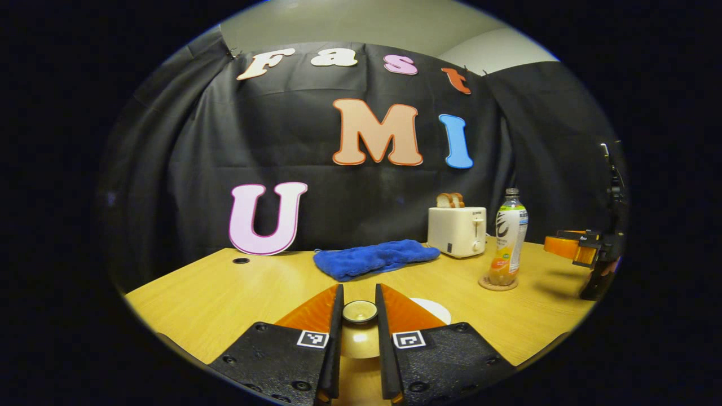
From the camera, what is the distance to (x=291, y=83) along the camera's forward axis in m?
0.575

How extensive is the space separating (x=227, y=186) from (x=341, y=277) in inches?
22.01

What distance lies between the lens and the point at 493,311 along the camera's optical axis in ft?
0.567

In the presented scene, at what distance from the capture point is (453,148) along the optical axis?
2.246ft

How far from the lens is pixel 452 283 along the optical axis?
1.007ft

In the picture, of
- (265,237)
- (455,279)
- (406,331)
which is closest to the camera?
(406,331)

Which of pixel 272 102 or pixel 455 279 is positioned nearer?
pixel 455 279

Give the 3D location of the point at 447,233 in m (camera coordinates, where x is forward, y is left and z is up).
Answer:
(0.511, -0.267, -0.090)

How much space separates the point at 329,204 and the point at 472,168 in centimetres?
65.9

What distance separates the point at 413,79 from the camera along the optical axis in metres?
0.658

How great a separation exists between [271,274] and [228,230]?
338mm

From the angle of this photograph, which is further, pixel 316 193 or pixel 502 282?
pixel 316 193

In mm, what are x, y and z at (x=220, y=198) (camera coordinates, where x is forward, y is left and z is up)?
(537, 531, 40)

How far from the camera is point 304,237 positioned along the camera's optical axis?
2.053 ft

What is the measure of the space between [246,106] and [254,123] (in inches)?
5.16

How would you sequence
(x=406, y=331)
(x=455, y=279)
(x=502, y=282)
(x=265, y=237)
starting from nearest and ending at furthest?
(x=406, y=331) → (x=502, y=282) → (x=455, y=279) → (x=265, y=237)

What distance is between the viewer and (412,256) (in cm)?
45.6

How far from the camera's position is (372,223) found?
2.204 ft

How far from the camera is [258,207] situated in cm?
59.2

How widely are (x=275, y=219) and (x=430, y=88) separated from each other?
981mm

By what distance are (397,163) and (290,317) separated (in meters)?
0.668

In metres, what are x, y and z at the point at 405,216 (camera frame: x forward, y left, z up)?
(0.692, -0.174, -0.039)

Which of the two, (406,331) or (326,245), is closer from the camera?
(406,331)
